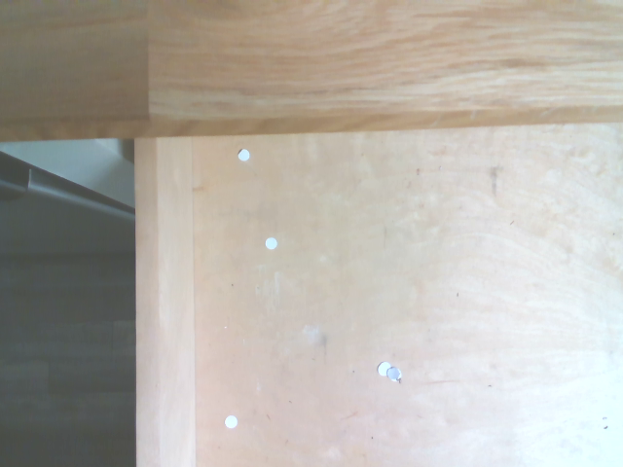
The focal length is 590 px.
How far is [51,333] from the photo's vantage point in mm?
1329

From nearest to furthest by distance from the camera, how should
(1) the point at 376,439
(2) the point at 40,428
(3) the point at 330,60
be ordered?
1. (3) the point at 330,60
2. (1) the point at 376,439
3. (2) the point at 40,428

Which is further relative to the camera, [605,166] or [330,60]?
[605,166]

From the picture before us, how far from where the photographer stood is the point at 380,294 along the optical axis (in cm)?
37.8

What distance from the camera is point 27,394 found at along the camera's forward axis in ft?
4.334

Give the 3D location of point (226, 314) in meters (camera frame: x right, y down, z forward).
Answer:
(-0.054, 0.051, 0.377)

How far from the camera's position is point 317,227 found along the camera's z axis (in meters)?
0.381

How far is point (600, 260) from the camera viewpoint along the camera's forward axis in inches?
15.02

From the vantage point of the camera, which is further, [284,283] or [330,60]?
[284,283]

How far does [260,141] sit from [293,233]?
0.064 metres

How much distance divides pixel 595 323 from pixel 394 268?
13.2 cm

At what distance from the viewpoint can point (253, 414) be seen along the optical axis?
374mm

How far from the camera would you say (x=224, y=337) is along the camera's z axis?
0.376 metres

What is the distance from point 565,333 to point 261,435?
20.3cm

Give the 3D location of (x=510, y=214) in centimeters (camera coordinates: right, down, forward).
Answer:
(12.8, -1.3, 38.2)

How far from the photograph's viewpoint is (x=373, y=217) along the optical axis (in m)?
0.382

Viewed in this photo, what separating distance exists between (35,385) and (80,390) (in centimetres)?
10.0

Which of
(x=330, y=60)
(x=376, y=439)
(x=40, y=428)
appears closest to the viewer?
(x=330, y=60)

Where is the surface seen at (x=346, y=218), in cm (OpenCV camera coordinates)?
(2.3, -1.1, 38.2)

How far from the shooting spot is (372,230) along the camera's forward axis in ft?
1.250

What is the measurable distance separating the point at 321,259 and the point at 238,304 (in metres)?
0.060

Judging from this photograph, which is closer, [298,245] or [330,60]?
[330,60]
